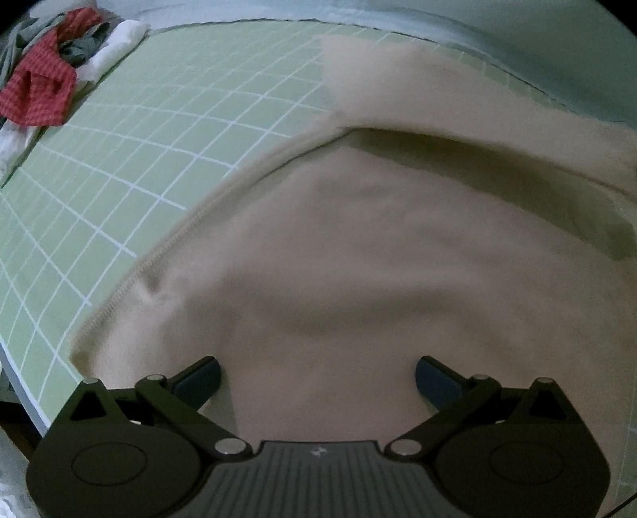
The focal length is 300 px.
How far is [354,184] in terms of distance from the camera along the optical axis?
0.176 metres

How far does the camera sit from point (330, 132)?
194 mm

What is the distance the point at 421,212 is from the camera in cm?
16.8

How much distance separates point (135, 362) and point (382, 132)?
22.3cm

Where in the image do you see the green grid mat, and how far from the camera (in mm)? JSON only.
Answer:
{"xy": [139, 140], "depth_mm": 209}

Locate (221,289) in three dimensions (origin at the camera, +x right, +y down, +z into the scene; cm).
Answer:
(-5.4, -0.3, 14.8)

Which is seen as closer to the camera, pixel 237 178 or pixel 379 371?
pixel 379 371

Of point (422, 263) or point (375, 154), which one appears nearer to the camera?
point (422, 263)

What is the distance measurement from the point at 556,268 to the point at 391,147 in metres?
0.144

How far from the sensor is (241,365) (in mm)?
137

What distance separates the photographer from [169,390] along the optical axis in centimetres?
9.0

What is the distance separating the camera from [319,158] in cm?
18.4

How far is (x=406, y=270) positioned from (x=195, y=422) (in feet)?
0.407

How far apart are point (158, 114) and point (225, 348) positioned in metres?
0.256

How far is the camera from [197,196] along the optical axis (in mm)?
180

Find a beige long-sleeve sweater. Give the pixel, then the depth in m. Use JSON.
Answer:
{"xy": [378, 259], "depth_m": 0.156}

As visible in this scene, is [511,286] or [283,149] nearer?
[511,286]

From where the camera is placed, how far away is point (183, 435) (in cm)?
6.4

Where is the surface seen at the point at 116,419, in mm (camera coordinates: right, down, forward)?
(-58, 35, 62)
